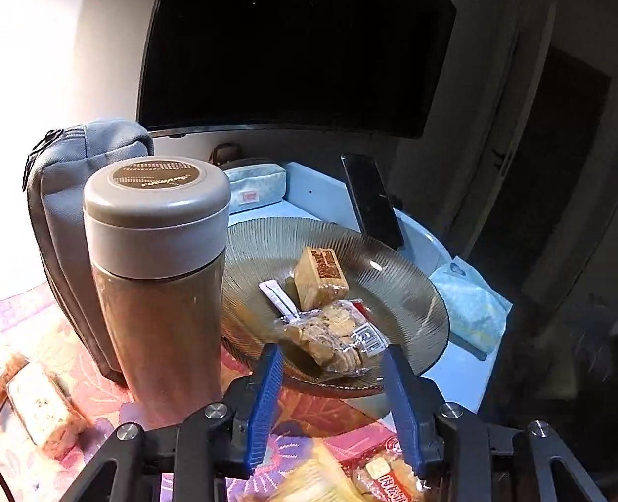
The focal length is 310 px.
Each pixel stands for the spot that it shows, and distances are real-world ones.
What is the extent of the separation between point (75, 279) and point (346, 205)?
0.470 meters

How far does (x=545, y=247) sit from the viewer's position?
1.616m

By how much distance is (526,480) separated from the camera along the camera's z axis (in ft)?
0.141

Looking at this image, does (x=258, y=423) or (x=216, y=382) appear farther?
(x=216, y=382)

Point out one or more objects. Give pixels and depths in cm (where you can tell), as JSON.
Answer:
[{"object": "tan thermos", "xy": [157, 281], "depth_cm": 10.6}, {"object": "yellow peanut bag", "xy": [311, 501]}, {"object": "red cake pack", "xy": [387, 481], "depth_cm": 16.4}, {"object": "grey pouch", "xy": [73, 222], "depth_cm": 12.4}, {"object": "black phone", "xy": [373, 207], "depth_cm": 43.3}, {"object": "ribbed glass plate", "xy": [415, 281]}]

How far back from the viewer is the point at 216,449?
0.219 feet

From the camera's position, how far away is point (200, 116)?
1.228 ft

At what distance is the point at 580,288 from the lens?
54.06 inches

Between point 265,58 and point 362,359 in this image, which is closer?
point 362,359

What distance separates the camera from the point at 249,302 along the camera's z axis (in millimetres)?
348

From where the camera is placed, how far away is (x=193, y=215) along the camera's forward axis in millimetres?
106

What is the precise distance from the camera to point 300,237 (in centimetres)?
41.1

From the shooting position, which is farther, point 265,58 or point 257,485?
point 265,58

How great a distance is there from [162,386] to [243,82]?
411 mm

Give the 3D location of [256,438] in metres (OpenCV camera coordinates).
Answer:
(-0.016, 0.054, 0.076)

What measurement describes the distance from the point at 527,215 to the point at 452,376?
68.15 inches

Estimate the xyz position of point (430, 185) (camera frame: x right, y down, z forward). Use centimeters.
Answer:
(68.6, -38.6, 161.2)

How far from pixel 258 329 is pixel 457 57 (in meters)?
1.425
